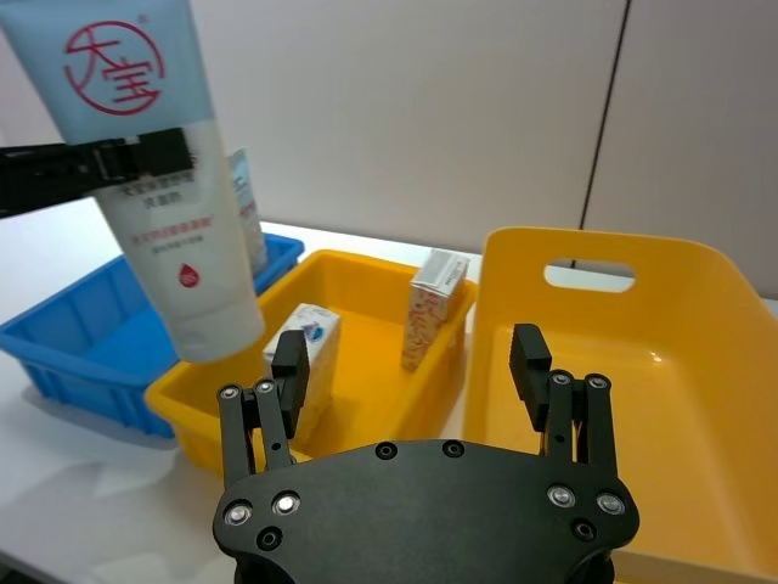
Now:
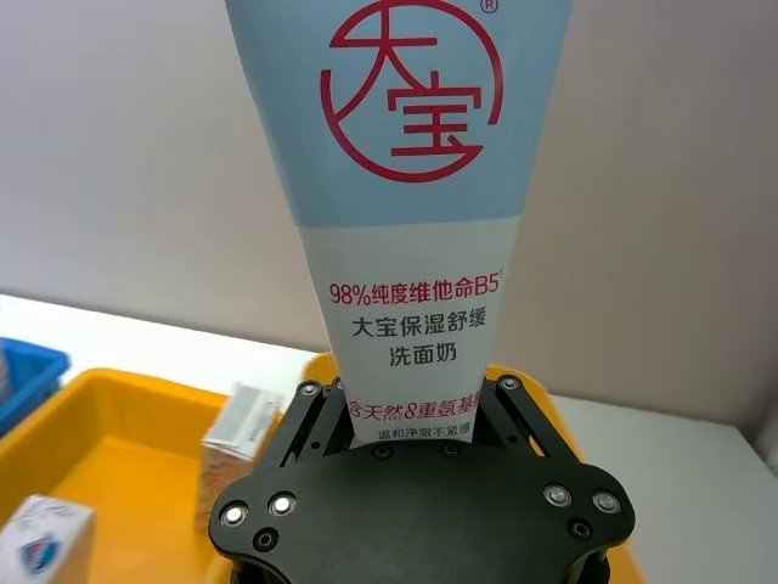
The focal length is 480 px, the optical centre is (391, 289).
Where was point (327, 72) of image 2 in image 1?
moved
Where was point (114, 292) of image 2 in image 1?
[323, 210]
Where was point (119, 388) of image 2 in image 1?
[339, 264]
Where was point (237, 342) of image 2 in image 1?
[421, 246]
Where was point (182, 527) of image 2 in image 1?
[392, 366]
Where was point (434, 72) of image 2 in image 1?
moved
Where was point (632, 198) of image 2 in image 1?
out of view
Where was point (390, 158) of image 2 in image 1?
moved
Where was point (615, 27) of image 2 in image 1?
out of view
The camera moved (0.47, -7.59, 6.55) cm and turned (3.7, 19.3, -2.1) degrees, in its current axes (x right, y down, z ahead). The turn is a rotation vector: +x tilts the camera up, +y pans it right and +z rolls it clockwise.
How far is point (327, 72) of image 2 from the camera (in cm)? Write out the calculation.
Match in image 1: it moved, so can't triangulate
Estimated depth ≈ 7.8 cm
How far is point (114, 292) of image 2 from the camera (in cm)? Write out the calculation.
Match in image 1: (323, 210)
Lens distortion: small
Without the rotation = (323, 210) rotated by (-3.7, -19.3, 2.1) degrees = (147, 229)
Shift in y = 229 - 292 = -63 px
Pixels from centre = 229 - 289 = -60 px
Depth = (focal length * move down - pixels from centre * move ahead) / shift = (480 * (-7.59) - (-60) * 6.55) / (-63) = (-3643.2 - (-393)) / (-63) = -3250.2 / (-63) = 51.6 cm
